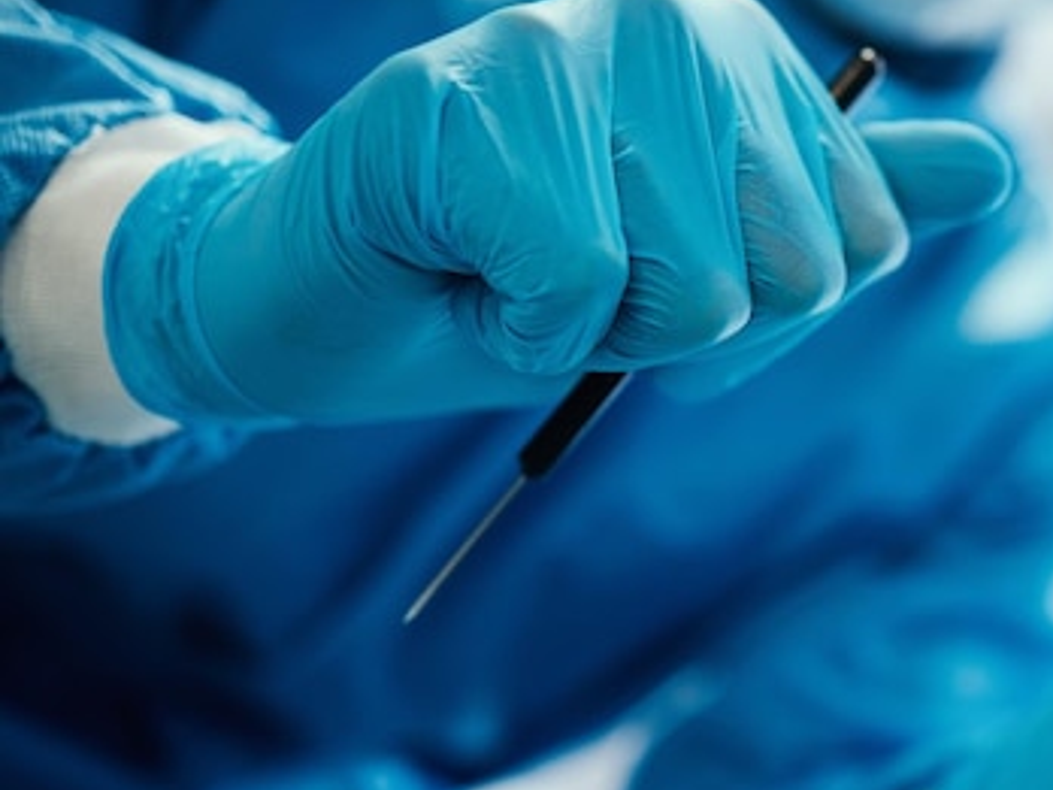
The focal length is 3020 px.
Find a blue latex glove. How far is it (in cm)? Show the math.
Position in the image: (531, 219)
Edge pixels: (107, 304), (984, 134)
Size in the image = √((984 - 107)² + (304 - 134)²) = 893 px
Actual size ≈ 18.2 cm
Distance from the camera = focal length × actual size / size in the image = 3020 × 18.2 / 893 = 61.5 cm
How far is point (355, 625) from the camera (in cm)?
79.2
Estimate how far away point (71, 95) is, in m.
0.67
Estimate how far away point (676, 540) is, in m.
0.82
